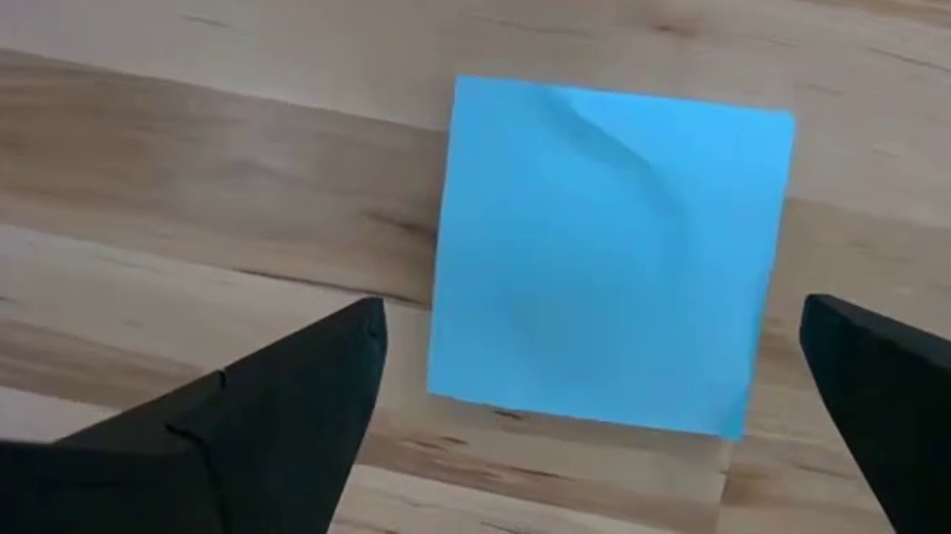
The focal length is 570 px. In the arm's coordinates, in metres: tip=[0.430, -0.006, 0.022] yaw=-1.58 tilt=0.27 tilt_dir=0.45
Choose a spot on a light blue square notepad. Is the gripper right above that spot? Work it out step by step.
Light blue square notepad: pixel (616, 188)
Going straight down, the gripper lands at: (605, 295)
Gap right in the picture ≈ 0.002 m
Gap up in the picture ≈ 0.025 m
Picture right, in the arm's axes = (cos(yaw), sin(yaw)) = (cos(-1.58), sin(-1.58)) = (-0.009, -1.000)
Picture up, in the arm's axes = (-sin(yaw), cos(yaw)) = (1.000, -0.009)
Move = gap right · picture right + gap up · picture up = 0.002 · (-0.009, -1.000) + 0.025 · (1.000, -0.009) = (0.025, -0.002) m
New position = tip + move = (0.430, -0.006) + (0.025, -0.002) = (0.455, -0.008) m
Length of the move = √(0.025² + (-0.002)²) = 0.025 m
Lined up (within 0.02 m)? 0.025 ≥ 0.02, so no
